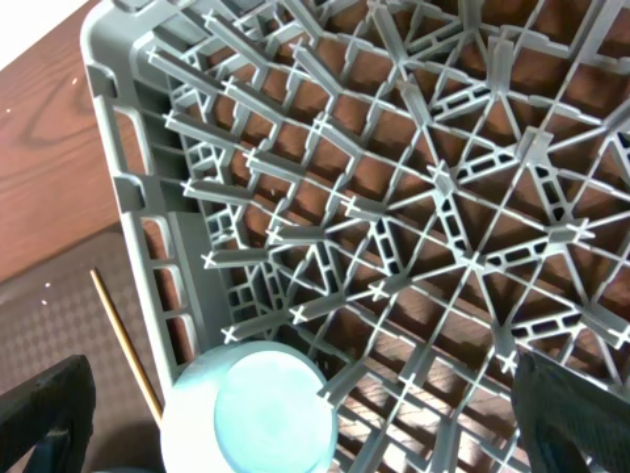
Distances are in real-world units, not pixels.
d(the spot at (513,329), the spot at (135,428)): 14.2 inches
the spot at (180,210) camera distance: 14.1 inches
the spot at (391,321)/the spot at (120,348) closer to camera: the spot at (391,321)
